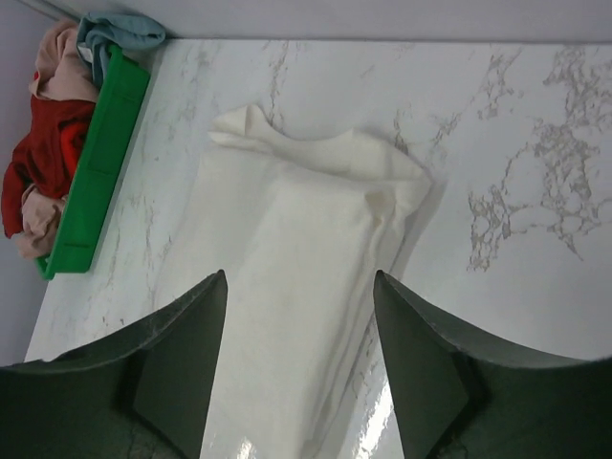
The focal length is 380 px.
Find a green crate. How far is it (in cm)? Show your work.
Location: (126, 81)
Edges: (60, 272), (134, 62)
Apparent size = √((134 − 60)² + (272 − 62)²) = 223 px
Real size ≈ 34.1 cm
Distance from the camera = focal length × real size / apparent size = 380 × 34.1 / 223 = 58.1 cm
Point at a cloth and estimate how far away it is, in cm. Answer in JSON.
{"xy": [300, 220], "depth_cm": 27.0}
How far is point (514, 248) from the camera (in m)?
0.208
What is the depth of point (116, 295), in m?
0.533
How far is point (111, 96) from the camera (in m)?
0.546
